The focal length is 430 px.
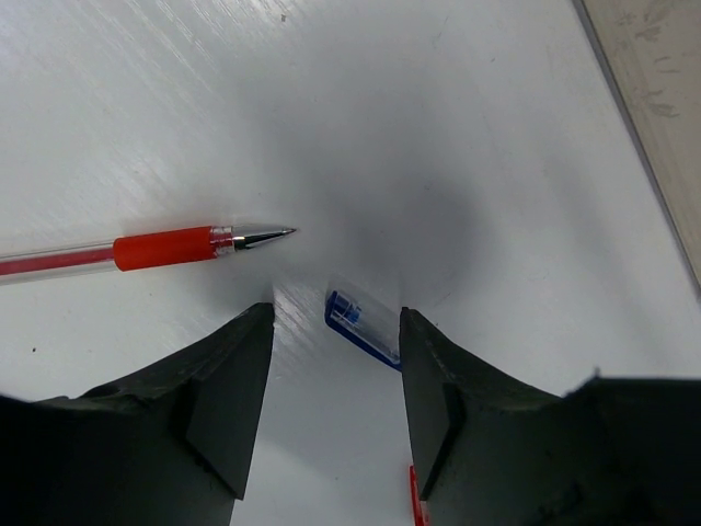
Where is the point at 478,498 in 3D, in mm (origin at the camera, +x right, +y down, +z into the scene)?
(19, 34, 63)

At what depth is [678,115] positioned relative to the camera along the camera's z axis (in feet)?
0.434

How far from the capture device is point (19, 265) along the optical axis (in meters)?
0.135

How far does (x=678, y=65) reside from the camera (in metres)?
0.126

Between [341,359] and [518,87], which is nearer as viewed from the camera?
[518,87]

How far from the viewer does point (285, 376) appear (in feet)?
0.544

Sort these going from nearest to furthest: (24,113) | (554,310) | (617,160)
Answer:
(24,113), (617,160), (554,310)

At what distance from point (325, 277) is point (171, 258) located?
0.164 feet

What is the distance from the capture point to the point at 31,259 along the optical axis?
135 millimetres

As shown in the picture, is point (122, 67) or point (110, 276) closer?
point (122, 67)

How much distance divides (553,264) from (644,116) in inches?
2.12

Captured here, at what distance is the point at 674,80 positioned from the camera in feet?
0.419

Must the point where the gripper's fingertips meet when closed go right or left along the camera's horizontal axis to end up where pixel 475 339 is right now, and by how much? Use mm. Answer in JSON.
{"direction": "right", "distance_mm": 54}

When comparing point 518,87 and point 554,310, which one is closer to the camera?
point 518,87

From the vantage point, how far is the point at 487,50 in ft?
0.397

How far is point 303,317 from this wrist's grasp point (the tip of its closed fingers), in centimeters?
1.2

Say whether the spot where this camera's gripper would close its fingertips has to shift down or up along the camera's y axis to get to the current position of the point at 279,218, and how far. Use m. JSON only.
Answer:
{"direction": "up", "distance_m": 0.032}

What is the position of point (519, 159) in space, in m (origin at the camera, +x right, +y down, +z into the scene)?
(0.054, -0.034, 0.136)

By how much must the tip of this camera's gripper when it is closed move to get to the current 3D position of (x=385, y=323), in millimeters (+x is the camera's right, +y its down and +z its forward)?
(19, 4, 9)

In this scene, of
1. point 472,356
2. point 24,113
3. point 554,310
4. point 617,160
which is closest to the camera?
point 472,356

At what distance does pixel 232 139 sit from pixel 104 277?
0.210 ft

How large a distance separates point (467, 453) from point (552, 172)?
110 mm

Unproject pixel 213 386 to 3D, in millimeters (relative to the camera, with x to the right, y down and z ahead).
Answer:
(-28, 24, 86)

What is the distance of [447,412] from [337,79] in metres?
0.094

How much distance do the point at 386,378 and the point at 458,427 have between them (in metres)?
0.107

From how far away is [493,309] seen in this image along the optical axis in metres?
0.160

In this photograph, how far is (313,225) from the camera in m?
0.140
